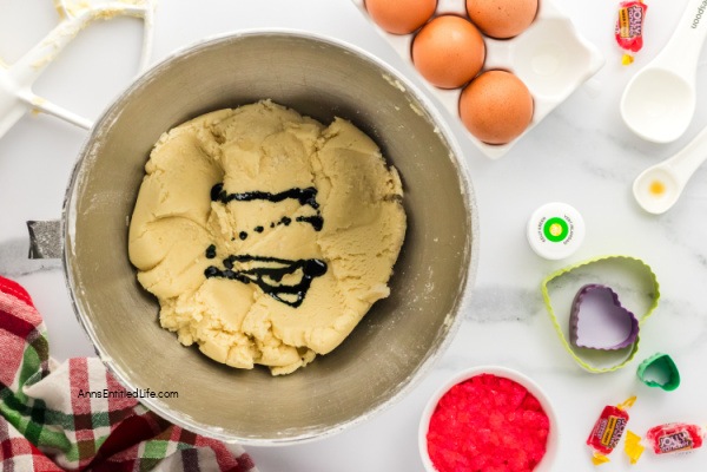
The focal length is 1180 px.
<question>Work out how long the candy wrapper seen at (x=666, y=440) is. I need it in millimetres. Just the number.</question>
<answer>53</answer>
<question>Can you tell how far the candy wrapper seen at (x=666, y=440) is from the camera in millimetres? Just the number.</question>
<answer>752</answer>
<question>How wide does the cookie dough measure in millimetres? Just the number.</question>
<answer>163</answer>
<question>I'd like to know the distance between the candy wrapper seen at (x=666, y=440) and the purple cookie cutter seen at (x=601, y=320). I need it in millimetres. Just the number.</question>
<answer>88</answer>
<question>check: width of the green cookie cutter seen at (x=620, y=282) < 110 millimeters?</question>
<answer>yes</answer>
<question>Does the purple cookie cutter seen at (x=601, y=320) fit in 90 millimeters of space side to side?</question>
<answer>yes</answer>
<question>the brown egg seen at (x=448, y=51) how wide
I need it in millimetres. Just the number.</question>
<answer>42</answer>
